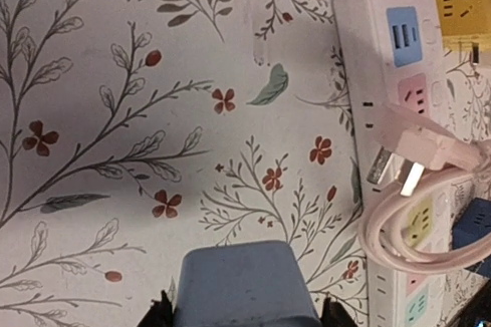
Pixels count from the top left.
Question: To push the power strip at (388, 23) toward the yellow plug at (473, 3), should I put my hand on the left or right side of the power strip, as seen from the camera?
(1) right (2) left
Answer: (2) left

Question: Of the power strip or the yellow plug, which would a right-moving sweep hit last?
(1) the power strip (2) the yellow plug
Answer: (2) the yellow plug

